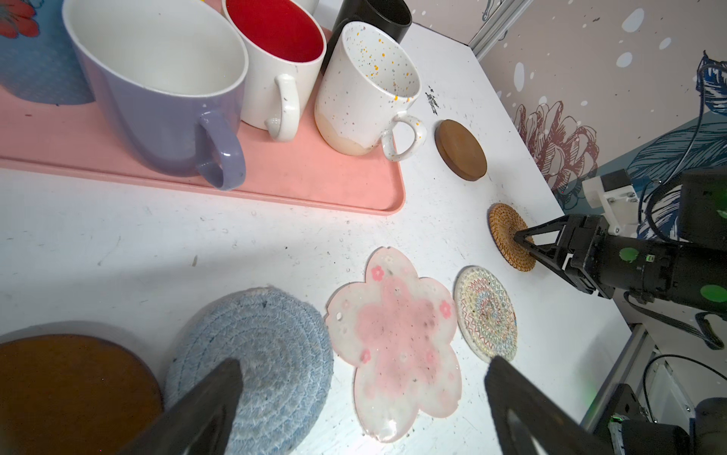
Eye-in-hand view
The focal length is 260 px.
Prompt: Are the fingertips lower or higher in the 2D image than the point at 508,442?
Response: Higher.

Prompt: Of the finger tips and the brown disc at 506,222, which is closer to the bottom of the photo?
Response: The finger tips.

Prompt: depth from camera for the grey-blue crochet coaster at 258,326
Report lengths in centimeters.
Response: About 18.7cm.

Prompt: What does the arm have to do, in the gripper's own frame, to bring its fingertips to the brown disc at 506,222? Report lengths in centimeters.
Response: Right by 23.8cm; down by 9.8cm; forward by 30.6cm.

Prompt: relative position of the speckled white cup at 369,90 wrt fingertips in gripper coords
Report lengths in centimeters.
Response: Right by 1.0cm; up by 8.3cm; forward by 18.4cm.

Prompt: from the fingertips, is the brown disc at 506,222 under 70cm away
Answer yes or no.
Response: Yes.

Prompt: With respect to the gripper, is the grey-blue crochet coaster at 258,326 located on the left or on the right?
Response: Left.

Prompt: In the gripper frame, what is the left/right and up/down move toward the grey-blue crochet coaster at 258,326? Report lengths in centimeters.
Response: Left by 7.4cm; down by 6.0cm.

